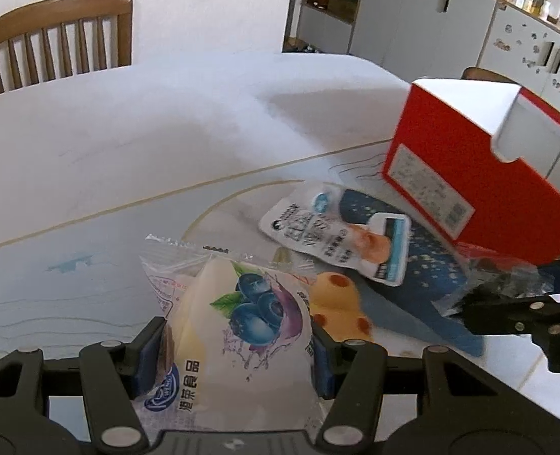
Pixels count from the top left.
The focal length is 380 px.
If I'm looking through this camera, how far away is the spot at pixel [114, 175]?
Somewhere near 30.6 centimetres.
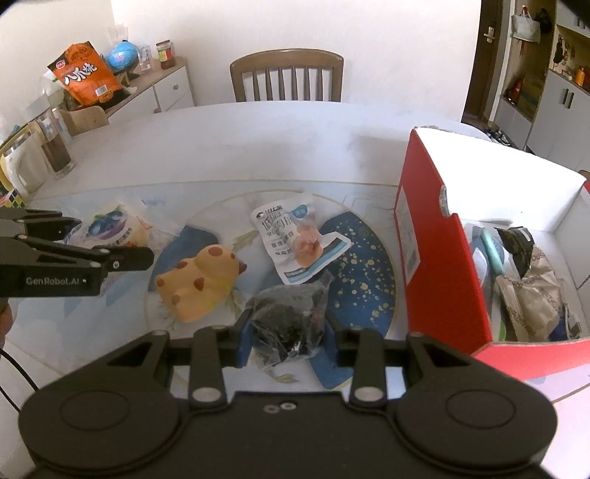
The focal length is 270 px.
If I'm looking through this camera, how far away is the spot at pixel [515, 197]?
Somewhere near 23.4 centimetres.
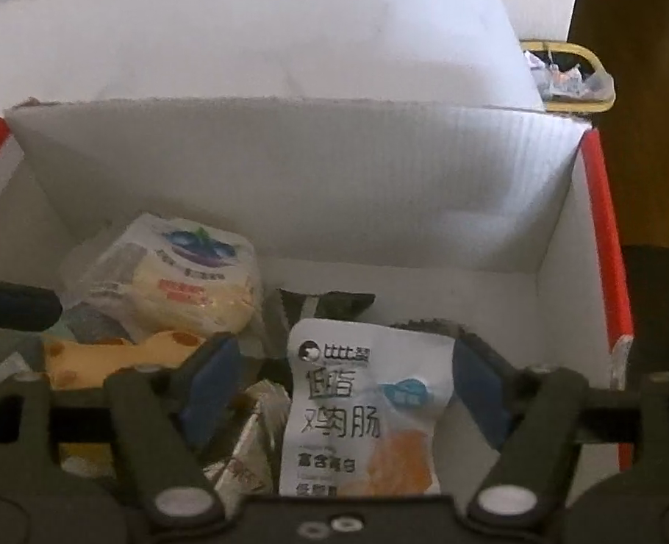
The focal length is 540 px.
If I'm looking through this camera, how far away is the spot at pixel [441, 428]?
Somewhere near 23.1 centimetres.
